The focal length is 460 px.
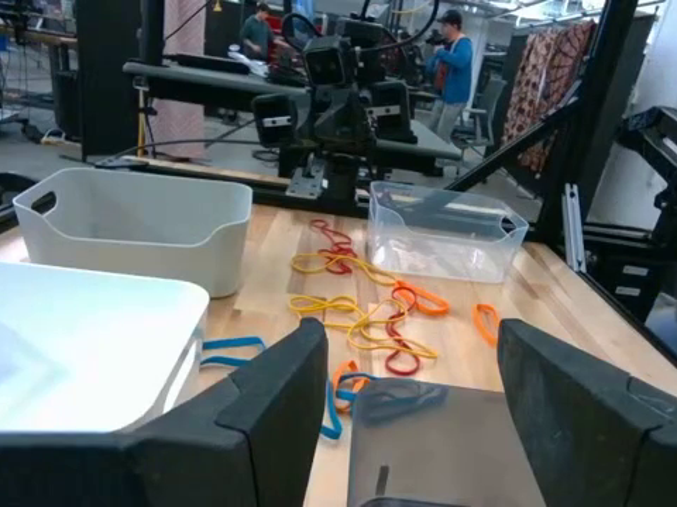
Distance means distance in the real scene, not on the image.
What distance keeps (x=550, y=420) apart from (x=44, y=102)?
5.683 m

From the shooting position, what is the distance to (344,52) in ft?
1.724

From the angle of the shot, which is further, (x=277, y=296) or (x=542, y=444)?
(x=277, y=296)

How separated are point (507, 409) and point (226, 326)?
248 mm

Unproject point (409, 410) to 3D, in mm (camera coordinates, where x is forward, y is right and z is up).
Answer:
(337, 54, -118)

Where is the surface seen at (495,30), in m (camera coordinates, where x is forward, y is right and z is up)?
(4.619, 1.634, 2.318)

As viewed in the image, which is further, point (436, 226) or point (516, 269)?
point (436, 226)

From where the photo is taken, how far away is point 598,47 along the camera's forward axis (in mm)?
633

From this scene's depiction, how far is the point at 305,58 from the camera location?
53.5 cm

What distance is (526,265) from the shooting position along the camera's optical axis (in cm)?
64.9

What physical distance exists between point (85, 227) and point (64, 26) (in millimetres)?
4677

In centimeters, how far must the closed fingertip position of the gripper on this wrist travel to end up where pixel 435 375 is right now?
29.5

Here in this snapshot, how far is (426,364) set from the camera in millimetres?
397

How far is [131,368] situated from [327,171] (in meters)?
0.476

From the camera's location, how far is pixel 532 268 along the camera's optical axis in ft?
2.101

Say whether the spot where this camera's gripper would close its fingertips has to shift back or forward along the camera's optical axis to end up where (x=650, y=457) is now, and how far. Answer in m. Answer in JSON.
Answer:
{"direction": "back", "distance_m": 0.055}

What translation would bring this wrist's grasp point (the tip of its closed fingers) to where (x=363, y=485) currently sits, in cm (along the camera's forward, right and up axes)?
(16.6, -0.3, -12.1)

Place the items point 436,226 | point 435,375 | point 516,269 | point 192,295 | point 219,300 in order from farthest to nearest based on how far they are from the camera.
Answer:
point 436,226 → point 516,269 → point 219,300 → point 435,375 → point 192,295

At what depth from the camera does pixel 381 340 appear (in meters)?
0.424

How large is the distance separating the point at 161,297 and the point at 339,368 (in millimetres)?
145

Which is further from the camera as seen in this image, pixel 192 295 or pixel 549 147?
pixel 549 147

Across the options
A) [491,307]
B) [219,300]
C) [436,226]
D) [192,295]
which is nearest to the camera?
[192,295]

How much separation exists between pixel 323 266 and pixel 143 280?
0.881 ft

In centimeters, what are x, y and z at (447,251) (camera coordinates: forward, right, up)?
(56.1, 13.7, 0.3)

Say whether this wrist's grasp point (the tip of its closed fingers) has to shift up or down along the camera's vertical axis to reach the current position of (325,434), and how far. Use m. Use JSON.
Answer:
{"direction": "down", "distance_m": 0.101}

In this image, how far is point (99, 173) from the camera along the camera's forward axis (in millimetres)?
513

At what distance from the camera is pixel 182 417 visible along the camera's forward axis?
0.207ft
